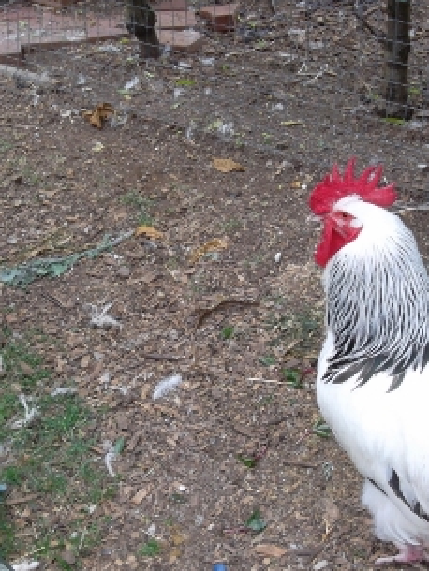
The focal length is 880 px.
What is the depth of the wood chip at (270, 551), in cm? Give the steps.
Edges: (254, 547), (286, 552)
Physical size ≈ 4.6 cm
Size in pixels = √((286 − 254)² + (552 − 547)²) = 32 px
Distance from the camera = focal length × physical size / size in pixels = 880 × 4.6 / 32 = 126.5 cm
